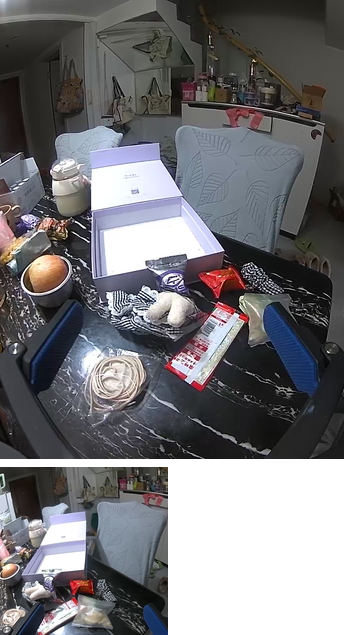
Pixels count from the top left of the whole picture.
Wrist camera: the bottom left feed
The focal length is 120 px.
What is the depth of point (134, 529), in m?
0.591
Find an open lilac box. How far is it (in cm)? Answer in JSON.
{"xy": [57, 562], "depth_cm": 50.4}
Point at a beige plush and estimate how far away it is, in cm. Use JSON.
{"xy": [38, 592], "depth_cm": 27.3}
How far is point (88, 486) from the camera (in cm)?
191.0
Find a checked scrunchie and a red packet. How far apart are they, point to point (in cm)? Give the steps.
Checked scrunchie: at (105, 590), depth ≈ 32.8 cm
Red packet: at (81, 586), depth ≈ 34.1 cm
Gap across the image ≈ 6.7 cm
Depth gap = 34.1 - 32.8 = 1.3 cm
Total distance = √(gap across the image² + depth gap²) = √(6.7² + 1.3²) = 6.8 cm
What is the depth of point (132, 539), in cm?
60.5
